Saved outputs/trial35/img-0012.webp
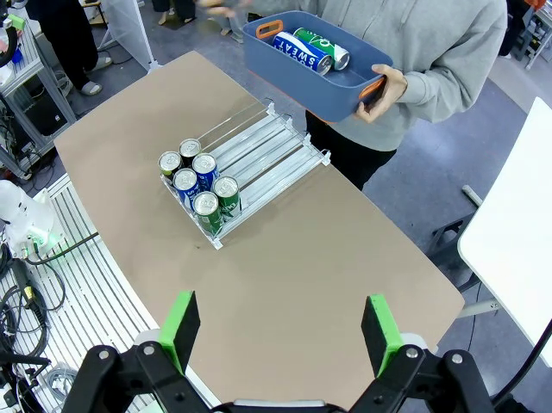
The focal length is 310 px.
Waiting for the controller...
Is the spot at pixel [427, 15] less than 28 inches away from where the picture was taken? yes
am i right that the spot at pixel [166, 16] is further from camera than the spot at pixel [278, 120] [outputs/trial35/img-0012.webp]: yes
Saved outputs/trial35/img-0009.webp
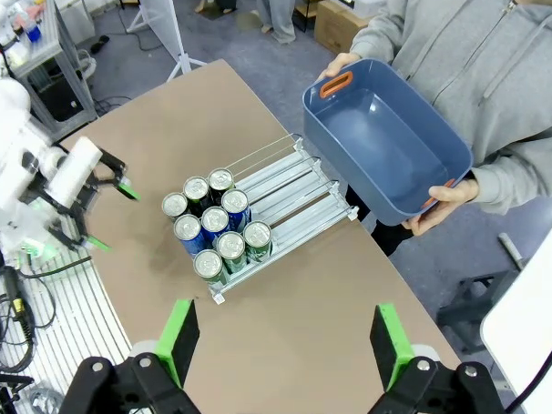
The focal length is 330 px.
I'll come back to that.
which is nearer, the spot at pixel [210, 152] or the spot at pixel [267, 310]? spot at pixel [267, 310]
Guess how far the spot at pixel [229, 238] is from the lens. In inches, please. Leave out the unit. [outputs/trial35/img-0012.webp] 28.6
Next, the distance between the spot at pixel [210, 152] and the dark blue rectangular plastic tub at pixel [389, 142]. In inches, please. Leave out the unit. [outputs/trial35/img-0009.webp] 17.6
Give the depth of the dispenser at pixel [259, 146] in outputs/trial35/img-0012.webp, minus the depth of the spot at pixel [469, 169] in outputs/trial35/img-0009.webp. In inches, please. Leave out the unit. 12.8
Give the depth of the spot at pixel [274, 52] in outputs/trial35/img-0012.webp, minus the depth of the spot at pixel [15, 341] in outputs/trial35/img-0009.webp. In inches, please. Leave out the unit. -6.4
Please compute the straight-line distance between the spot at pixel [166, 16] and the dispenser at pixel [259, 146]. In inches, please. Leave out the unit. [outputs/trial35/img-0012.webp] 93.5
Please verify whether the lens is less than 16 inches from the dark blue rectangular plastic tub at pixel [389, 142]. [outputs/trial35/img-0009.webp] no
